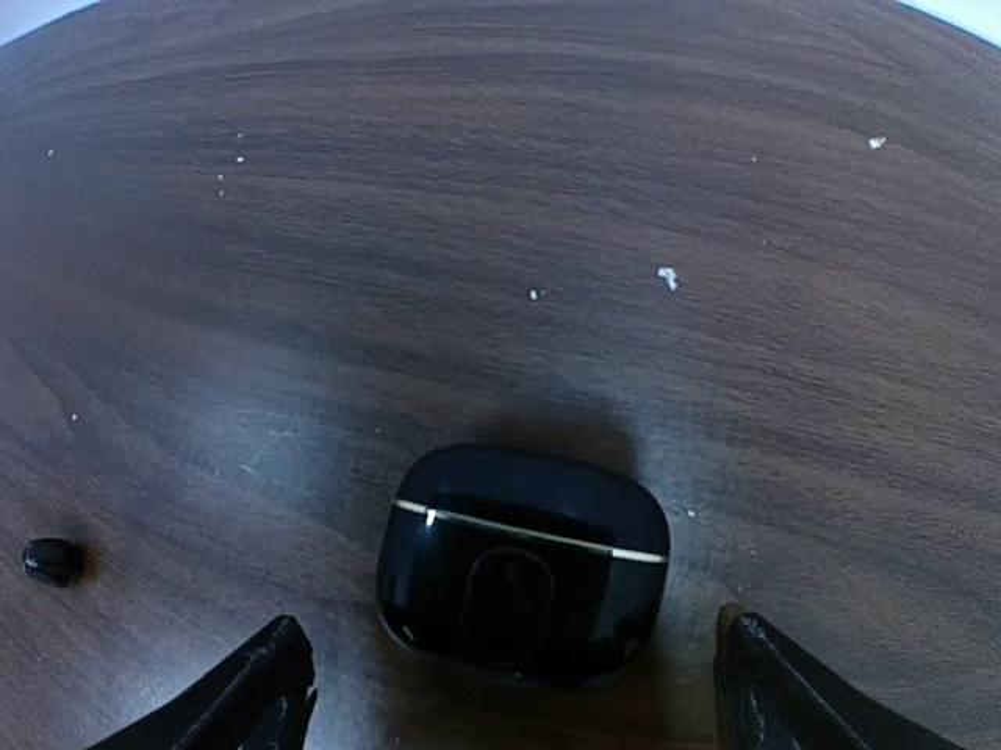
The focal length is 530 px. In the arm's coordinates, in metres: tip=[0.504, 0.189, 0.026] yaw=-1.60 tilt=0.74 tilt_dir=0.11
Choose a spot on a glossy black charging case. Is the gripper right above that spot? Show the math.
Glossy black charging case: pixel (523, 561)
Going straight down, the gripper lands at: (516, 655)
Offset right in the image ≈ 0.003 m
Offset up in the image ≈ 0.019 m
Image right, in the arm's axes = (cos(yaw), sin(yaw)) = (cos(-1.60), sin(-1.60)) = (-0.029, -1.000)
Image up, in the arm's axes = (-sin(yaw), cos(yaw)) = (1.000, -0.029)
Move = offset right · image right + offset up · image up = 0.003 · (-0.029, -1.000) + 0.019 · (1.000, -0.029) = (0.019, -0.004) m
Target = tip + move = (0.504, 0.189) + (0.019, -0.004) = (0.523, 0.185) m
Distance to move = √(0.019² + (-0.004)²) = 0.019 m
Lined up (within 0.02 m)? 0.019 < 0.02, so yes
